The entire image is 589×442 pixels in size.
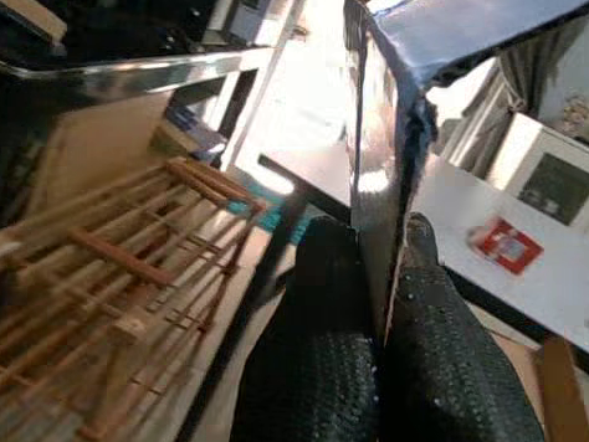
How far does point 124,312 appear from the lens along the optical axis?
0.621m

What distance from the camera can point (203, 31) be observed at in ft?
3.369

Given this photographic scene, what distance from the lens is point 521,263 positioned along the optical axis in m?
0.588

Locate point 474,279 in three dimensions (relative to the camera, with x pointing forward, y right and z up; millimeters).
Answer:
(530, 195, -64)

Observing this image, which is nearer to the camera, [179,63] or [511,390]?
[511,390]

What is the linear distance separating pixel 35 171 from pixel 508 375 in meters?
0.738

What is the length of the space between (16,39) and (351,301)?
691mm

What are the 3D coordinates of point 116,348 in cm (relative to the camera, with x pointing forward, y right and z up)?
(61.6, -21.3, -15.3)

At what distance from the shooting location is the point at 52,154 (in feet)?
2.343

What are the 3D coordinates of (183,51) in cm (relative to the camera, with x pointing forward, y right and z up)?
(95.8, -21.3, 32.6)

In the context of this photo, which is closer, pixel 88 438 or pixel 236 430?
pixel 236 430

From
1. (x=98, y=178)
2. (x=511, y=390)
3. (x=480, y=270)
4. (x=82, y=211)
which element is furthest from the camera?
(x=98, y=178)

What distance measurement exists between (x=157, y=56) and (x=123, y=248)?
34.2cm

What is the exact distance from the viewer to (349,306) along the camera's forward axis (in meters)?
0.067

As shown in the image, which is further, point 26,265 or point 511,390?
point 26,265

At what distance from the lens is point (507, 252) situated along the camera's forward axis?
1.956 feet

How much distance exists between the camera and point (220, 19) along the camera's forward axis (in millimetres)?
1077

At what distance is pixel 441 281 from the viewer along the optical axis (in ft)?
0.229

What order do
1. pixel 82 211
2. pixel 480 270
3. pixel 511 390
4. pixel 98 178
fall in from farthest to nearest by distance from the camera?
pixel 98 178, pixel 82 211, pixel 480 270, pixel 511 390

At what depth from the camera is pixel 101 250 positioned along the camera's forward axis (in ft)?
2.258

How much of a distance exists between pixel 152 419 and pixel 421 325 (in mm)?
1042

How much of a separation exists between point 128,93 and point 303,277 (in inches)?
32.32

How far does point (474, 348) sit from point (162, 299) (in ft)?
2.202
